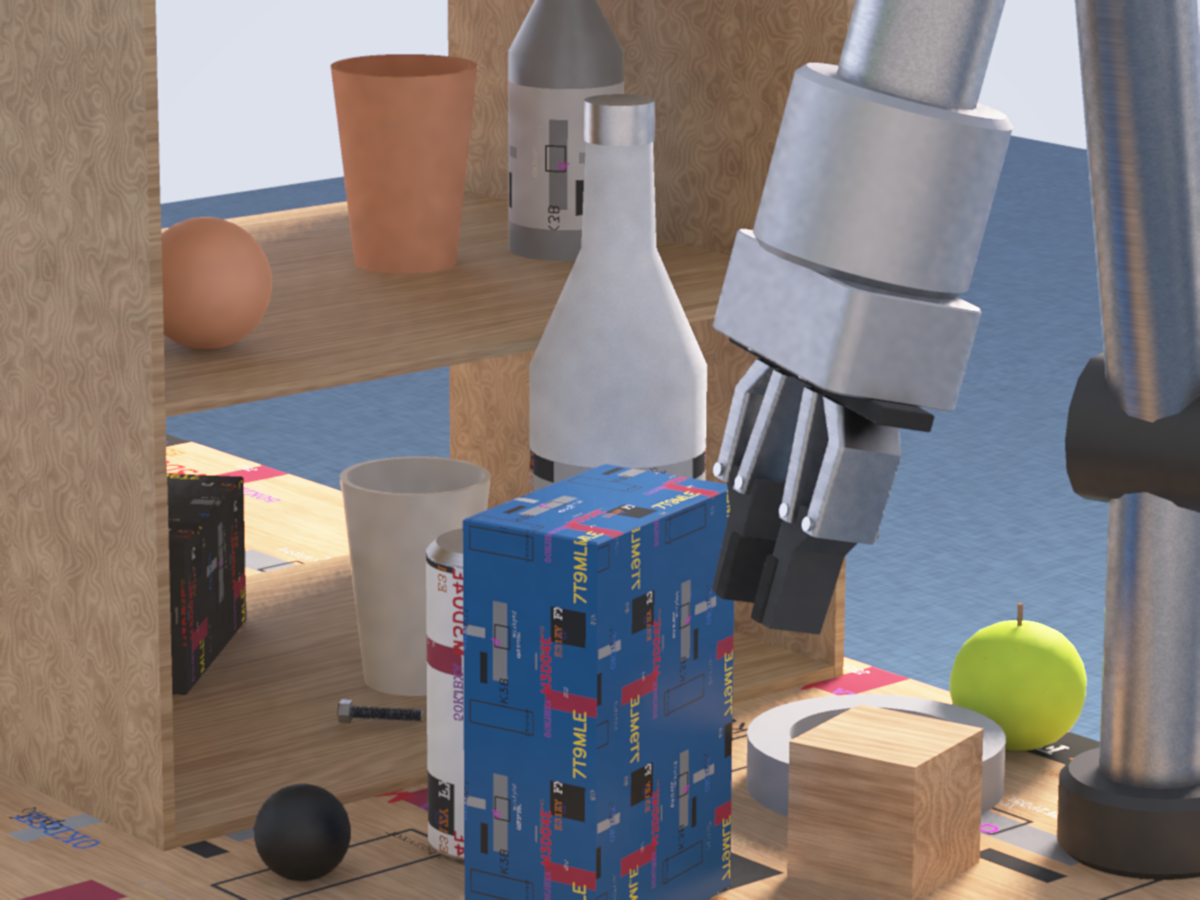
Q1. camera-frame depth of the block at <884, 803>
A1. It's about 1.65 metres away.

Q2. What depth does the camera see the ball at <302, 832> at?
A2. About 1.66 metres from the camera.

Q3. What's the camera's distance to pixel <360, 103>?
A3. It's about 1.89 metres away.

